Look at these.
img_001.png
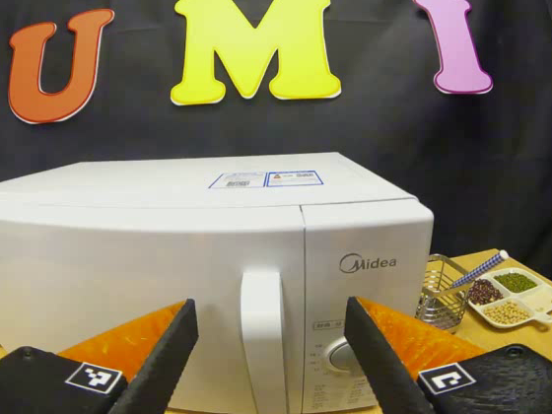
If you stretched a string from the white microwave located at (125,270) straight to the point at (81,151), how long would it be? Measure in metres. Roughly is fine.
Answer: 0.55 metres.
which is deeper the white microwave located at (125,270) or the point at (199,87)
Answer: The point at (199,87).
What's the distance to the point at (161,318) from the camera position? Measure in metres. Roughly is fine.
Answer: 0.13 metres.
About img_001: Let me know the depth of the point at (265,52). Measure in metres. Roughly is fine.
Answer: 0.56 metres.
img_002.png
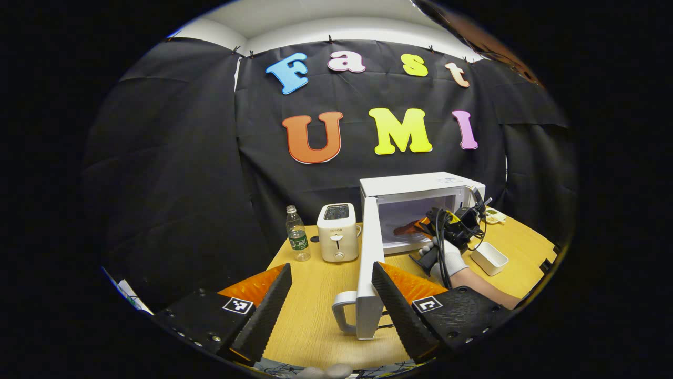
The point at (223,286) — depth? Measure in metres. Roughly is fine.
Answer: 0.58 metres.
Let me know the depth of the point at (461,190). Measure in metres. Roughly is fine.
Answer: 0.41 metres.
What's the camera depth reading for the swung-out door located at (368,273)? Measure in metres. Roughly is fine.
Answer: 0.15 metres.
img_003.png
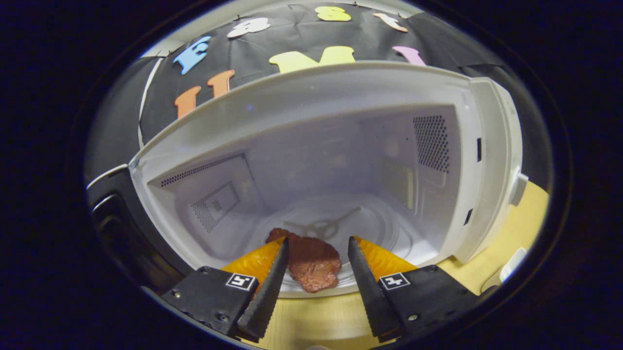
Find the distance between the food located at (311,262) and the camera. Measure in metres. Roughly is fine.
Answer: 0.18 metres.
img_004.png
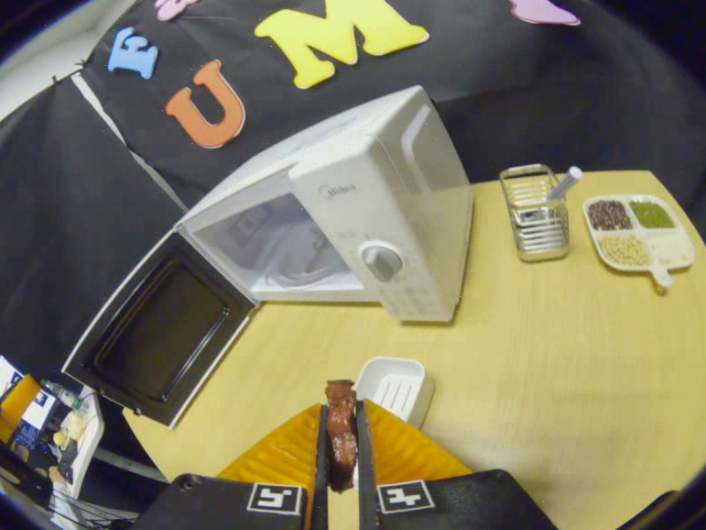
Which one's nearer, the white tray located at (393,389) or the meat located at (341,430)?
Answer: The meat.
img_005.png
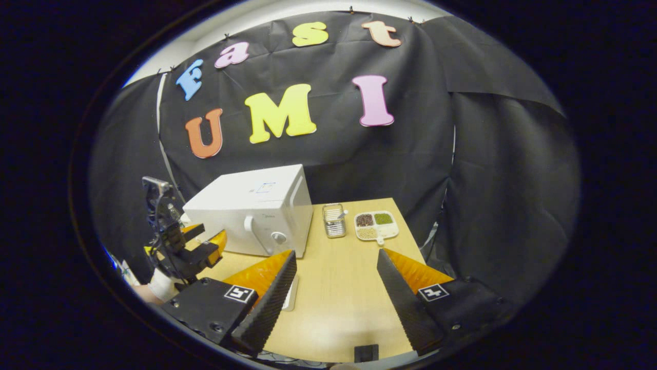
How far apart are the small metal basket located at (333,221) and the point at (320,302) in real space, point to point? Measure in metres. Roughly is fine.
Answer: 0.33 metres.
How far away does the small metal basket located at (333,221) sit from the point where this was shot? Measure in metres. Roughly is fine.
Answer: 0.59 metres.
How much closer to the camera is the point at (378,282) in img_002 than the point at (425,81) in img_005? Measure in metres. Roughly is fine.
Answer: 0.44 metres.
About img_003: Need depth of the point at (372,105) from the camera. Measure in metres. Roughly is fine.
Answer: 0.07 metres.
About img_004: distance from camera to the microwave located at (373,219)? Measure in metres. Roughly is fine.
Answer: 0.26 metres.
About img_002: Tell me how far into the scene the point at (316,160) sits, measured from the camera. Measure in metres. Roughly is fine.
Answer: 0.81 metres.
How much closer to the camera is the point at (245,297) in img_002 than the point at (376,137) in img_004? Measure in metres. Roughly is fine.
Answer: 0.14 metres.
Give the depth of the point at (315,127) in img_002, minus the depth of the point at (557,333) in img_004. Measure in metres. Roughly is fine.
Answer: 0.53 metres.
